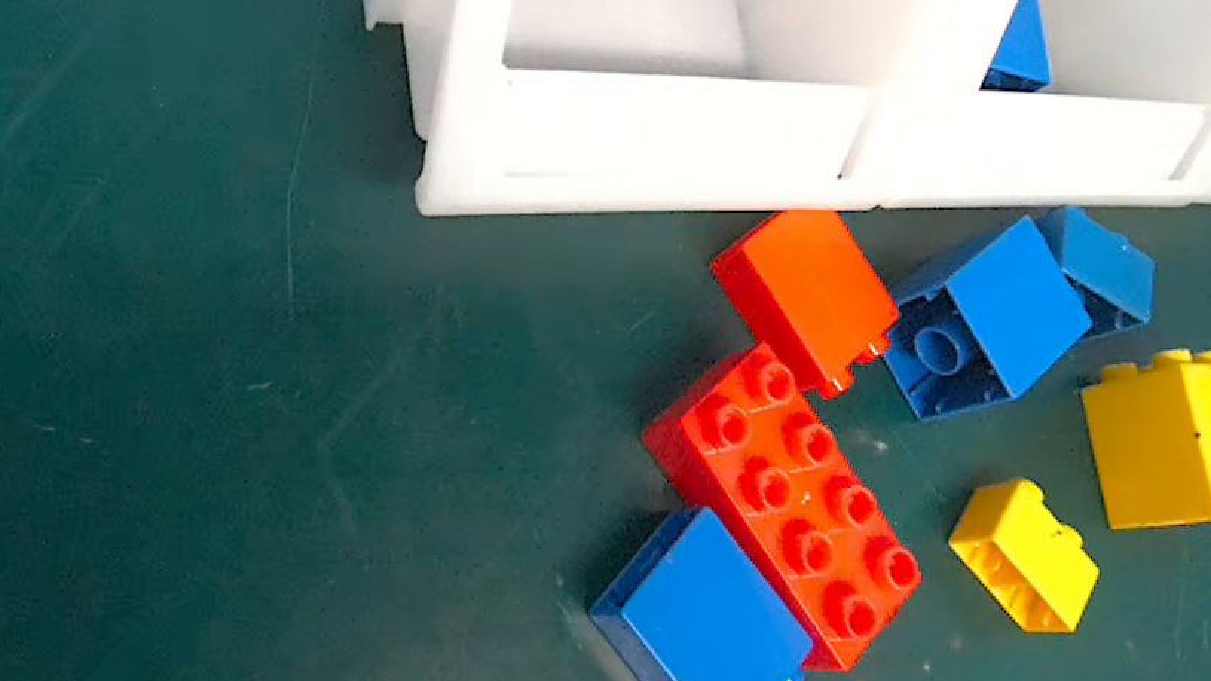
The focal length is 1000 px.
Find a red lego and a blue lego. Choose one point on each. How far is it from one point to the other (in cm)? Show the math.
Red lego: pixel (742, 442), depth: about 21.5 cm
Blue lego: pixel (693, 614), depth: about 20.7 cm
Difference in the image plane: about 3.4 cm
Depth difference = 21.5 - 20.7 = 0.8 cm
Straight-line distance = sqrt(difference in the image plane^2 + depth difference^2) = sqrt(3.4^2 + 0.8^2) = 3.5 cm
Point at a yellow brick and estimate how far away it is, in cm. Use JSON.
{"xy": [1177, 417], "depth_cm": 26.6}
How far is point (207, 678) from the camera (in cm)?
18.5
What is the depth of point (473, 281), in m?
0.225
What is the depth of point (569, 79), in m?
0.196
